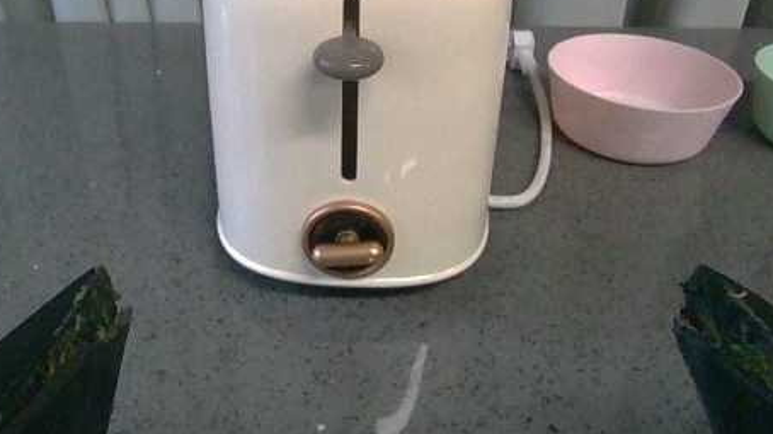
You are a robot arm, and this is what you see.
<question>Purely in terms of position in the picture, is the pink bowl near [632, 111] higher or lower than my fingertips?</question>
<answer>higher</answer>
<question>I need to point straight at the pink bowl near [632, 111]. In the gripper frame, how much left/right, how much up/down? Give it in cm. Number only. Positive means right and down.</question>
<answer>+16.6, +11.3</answer>
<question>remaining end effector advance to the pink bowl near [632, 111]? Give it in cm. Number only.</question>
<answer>26.4</answer>
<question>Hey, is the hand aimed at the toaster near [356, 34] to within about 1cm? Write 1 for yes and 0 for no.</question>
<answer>0</answer>
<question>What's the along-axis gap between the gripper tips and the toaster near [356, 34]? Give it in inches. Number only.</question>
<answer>5.9</answer>
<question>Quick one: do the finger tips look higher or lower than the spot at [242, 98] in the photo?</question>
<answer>lower</answer>
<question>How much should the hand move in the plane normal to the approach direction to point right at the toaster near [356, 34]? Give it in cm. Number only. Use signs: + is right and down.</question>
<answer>+0.2, +2.2</answer>
